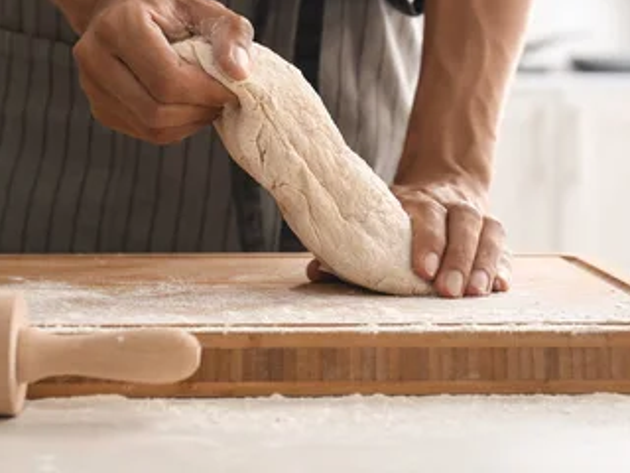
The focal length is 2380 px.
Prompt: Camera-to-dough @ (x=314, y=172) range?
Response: About 5.2 ft.

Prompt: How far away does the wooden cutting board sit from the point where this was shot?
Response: 4.6 ft.

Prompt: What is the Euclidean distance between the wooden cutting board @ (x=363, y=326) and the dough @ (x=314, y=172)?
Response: That's roughly 0.7 ft.

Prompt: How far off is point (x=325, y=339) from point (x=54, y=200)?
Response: I'd say 1.6 ft.

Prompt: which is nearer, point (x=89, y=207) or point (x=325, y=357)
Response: Going with point (x=325, y=357).

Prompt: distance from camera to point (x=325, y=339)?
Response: The camera is 4.5 ft from point (x=325, y=339).

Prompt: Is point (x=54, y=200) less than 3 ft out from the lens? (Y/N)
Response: N

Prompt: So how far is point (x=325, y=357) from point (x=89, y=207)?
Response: ~1.6 ft

